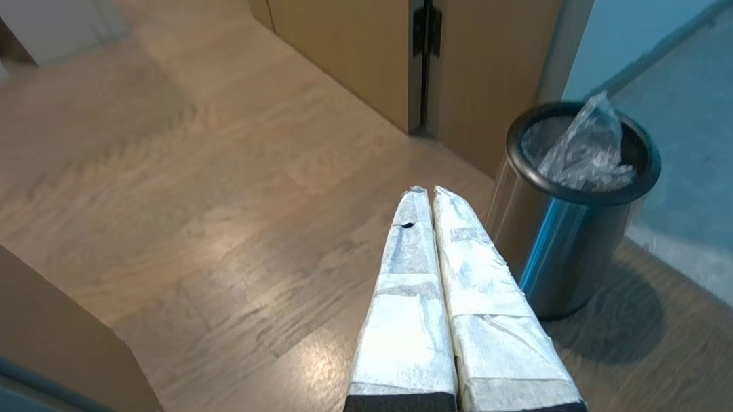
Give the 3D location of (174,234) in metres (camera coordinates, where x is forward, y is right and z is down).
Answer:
(0.984, -0.418, 0.065)

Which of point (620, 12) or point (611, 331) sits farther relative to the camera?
point (620, 12)

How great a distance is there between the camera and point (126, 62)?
4.729 ft

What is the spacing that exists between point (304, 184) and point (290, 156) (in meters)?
0.105

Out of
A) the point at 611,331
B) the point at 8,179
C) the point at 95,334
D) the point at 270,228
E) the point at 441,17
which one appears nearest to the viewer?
the point at 95,334

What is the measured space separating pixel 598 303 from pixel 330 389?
522 millimetres

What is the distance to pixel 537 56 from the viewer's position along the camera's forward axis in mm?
739

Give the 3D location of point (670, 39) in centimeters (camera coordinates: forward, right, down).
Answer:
(126.1, 89.8, -49.2)

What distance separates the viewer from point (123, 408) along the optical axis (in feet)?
1.876

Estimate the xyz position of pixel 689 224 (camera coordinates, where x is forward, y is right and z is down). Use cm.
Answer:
(89.5, 69.0, 4.0)

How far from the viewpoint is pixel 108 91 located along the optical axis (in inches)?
52.97

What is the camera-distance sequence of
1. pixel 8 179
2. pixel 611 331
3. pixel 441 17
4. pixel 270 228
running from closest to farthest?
pixel 611 331 → pixel 441 17 → pixel 270 228 → pixel 8 179

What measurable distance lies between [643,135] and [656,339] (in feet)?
1.279

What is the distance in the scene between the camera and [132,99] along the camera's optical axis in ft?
4.310

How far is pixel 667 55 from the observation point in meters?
1.279

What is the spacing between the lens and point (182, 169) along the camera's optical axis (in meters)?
1.112

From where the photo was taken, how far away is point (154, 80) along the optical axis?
1.367 metres

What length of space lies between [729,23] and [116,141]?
6.175 ft

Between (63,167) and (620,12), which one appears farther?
(63,167)

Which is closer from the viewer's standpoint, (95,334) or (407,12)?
(95,334)

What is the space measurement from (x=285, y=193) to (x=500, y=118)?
1.664ft

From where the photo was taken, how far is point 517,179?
60.3cm

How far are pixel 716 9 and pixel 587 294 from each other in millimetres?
1256
